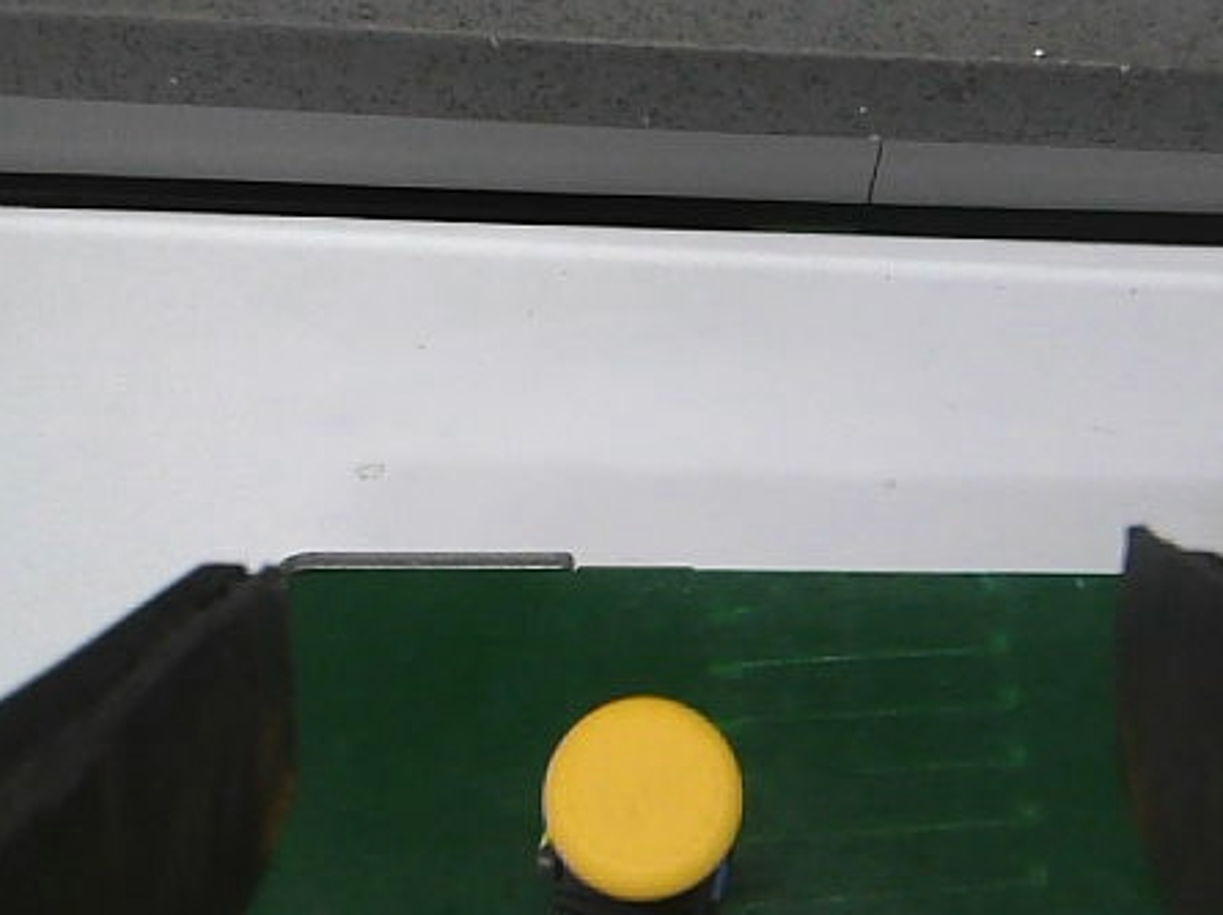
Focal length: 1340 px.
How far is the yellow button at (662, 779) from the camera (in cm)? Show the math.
Real size ≈ 3.9 cm
Endpoints: (571, 871), (713, 729)
Size in pixels = √((713 − 571)² + (871 − 729)²) = 201 px
Distance from the camera = focal length × real size / size in pixels = 1340 × 3.9 / 201 = 26.0 cm
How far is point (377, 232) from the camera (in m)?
0.532
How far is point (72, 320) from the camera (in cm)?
49.9
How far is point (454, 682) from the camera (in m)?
0.349
